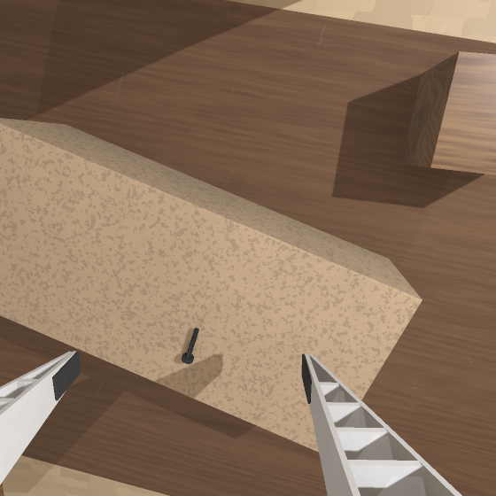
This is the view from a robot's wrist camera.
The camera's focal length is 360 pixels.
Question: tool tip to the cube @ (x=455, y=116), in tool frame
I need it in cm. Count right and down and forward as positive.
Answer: 13.0, -10.9, 5.0

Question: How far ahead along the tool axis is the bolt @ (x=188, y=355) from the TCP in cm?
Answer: 4.8

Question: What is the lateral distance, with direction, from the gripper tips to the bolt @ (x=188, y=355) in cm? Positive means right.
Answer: -1.0

